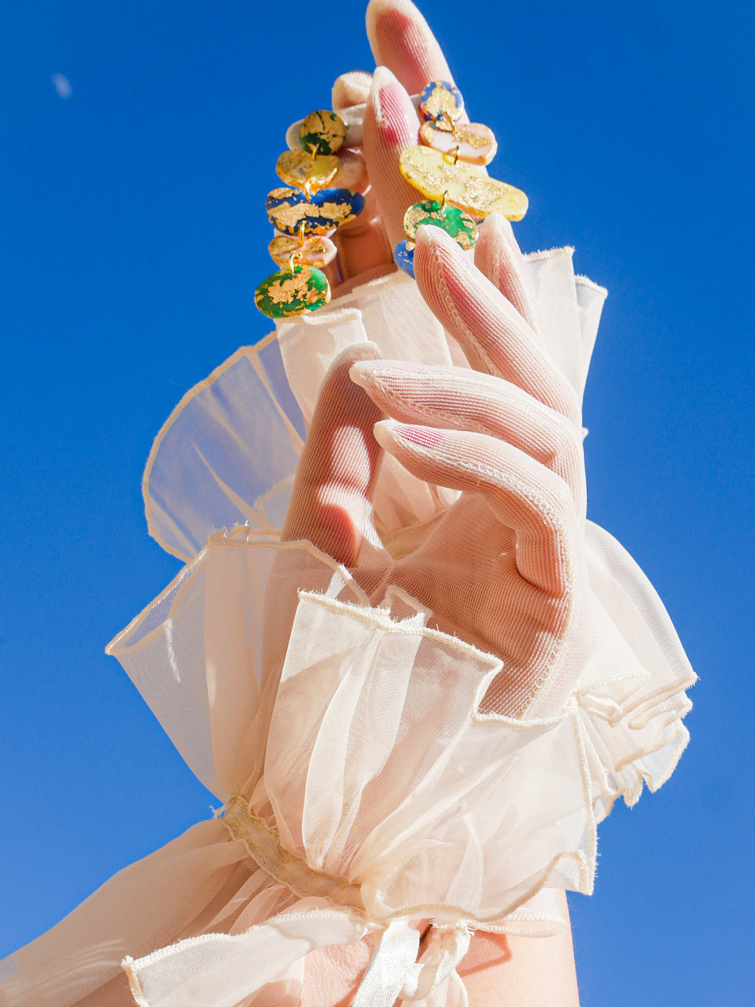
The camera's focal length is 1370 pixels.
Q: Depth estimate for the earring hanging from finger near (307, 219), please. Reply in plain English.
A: 42.3 cm from the camera.
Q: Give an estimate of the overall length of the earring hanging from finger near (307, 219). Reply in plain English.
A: About 6.5 cm, I think.
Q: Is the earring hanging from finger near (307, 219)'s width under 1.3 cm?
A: No.
